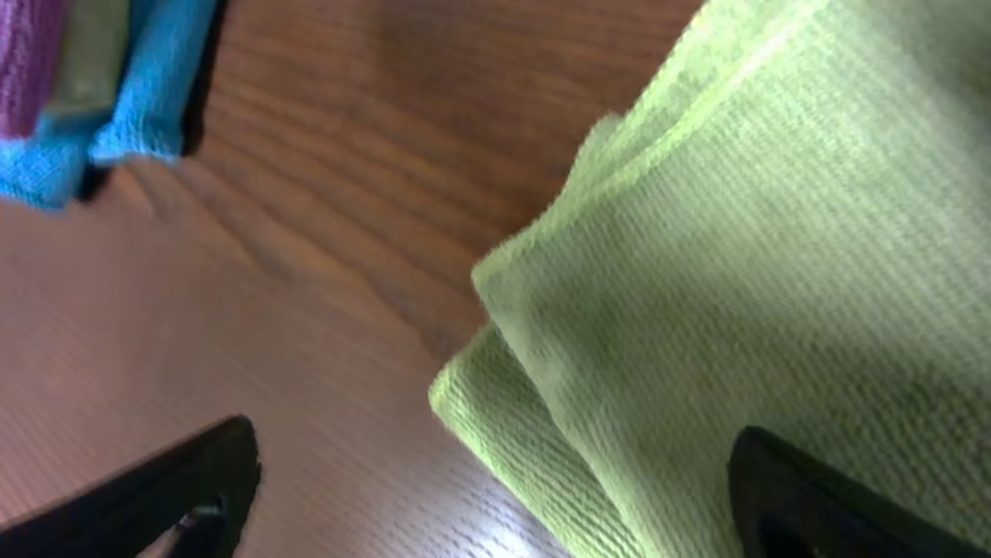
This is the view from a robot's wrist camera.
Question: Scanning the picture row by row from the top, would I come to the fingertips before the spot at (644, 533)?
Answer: yes

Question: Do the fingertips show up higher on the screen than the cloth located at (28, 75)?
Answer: no

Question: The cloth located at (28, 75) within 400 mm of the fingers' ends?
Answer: yes

